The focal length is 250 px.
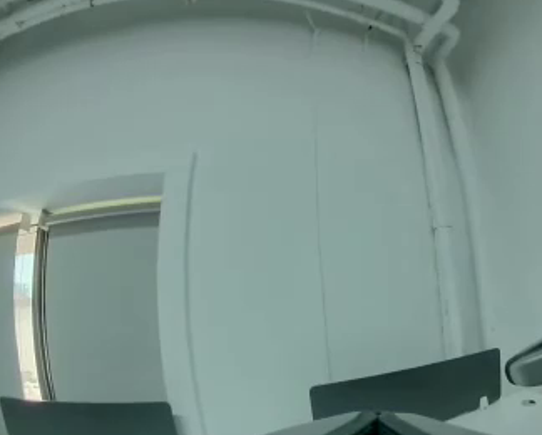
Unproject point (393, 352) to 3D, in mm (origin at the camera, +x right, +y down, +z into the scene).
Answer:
(447, 511, 792)

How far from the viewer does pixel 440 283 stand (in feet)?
2.83

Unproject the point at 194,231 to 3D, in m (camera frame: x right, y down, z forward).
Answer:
(-0.267, 0.044, 0.951)

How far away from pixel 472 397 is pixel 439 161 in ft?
3.55

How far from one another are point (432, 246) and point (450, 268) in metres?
0.15

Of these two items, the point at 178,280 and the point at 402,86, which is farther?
the point at 402,86

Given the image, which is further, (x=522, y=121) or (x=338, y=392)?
(x=522, y=121)

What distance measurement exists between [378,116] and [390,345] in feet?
3.58

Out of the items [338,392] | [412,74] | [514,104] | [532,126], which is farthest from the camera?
[412,74]

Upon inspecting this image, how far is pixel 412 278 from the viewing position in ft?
2.97

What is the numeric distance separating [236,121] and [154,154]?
344 millimetres

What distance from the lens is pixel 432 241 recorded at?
97.1 centimetres

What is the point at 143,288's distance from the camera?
106.6 centimetres

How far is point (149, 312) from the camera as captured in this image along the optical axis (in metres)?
1.03

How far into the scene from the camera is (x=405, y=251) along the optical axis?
3.108 ft

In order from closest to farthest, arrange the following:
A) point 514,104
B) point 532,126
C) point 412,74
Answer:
point 532,126
point 514,104
point 412,74

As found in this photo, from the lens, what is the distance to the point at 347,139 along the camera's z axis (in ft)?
3.71

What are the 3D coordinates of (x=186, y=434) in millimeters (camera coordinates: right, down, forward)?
(-342, 660, 678)

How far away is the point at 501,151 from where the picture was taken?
36.04 inches

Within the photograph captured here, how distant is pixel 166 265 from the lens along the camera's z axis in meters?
0.88

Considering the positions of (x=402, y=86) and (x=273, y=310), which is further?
(x=402, y=86)

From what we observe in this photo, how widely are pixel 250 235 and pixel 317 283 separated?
0.970 feet

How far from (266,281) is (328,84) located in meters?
0.99
